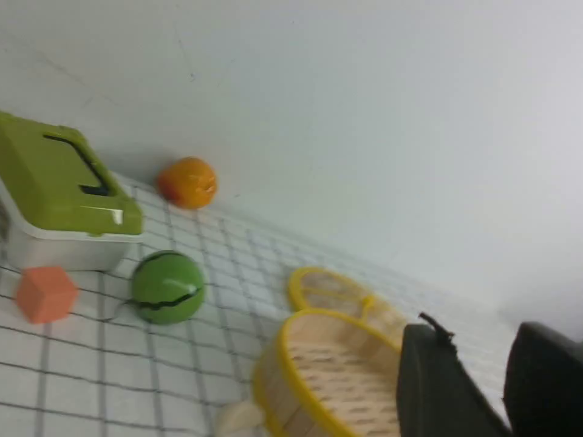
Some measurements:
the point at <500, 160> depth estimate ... 0.991 m.
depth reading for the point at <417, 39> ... 0.828 m.
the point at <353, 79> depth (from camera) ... 0.840 m.
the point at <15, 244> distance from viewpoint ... 0.495 m.
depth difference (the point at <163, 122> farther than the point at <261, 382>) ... 0.260 m.
